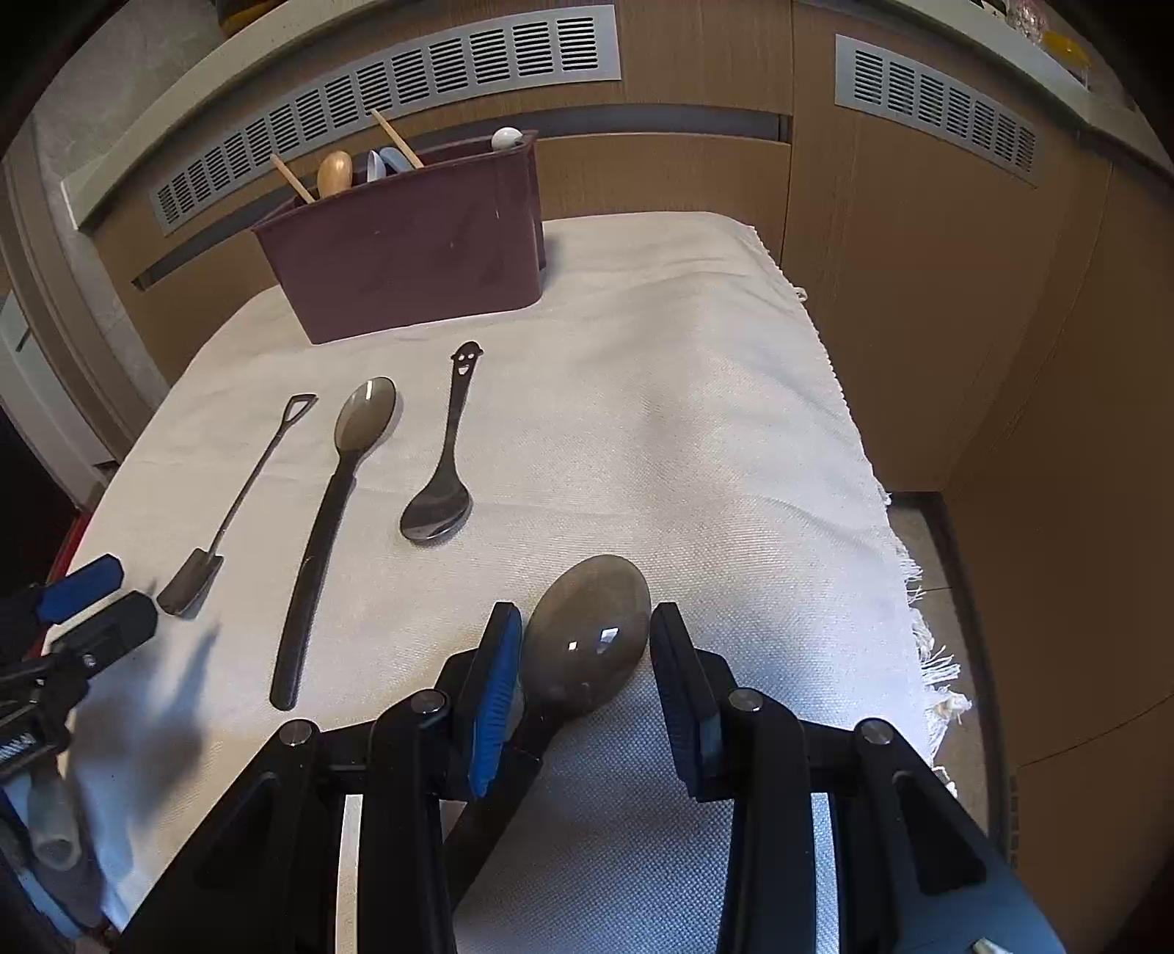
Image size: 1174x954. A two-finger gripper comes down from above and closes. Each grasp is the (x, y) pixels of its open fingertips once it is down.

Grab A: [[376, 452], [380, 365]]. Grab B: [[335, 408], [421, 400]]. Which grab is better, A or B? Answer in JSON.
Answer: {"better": "B", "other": "slips"}

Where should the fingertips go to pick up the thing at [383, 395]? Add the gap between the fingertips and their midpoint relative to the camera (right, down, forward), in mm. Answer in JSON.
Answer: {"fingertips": [[332, 405], [428, 416]], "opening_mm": 71, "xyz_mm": [-108, -46, 213]}

